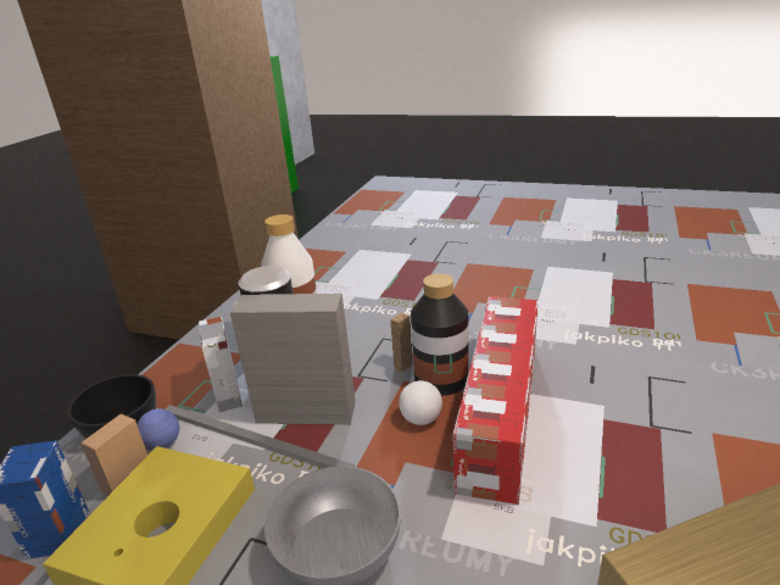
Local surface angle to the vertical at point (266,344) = 0°
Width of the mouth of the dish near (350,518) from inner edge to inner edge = 0.100 m
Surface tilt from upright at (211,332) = 90°
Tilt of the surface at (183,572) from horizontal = 90°
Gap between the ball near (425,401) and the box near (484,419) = 0.027 m
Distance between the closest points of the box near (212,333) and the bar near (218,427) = 0.015 m
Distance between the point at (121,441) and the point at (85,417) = 0.119 m
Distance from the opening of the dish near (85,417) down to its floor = 0.033 m
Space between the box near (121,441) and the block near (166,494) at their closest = 0.009 m
